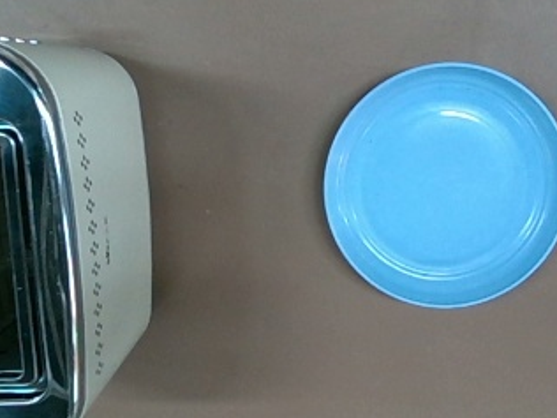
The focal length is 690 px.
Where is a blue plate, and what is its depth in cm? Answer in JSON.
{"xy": [448, 168], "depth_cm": 55.8}
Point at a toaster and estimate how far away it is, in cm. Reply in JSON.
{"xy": [14, 134], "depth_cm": 36.8}
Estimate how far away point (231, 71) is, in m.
0.543
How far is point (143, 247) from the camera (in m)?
0.523
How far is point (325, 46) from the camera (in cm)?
54.2
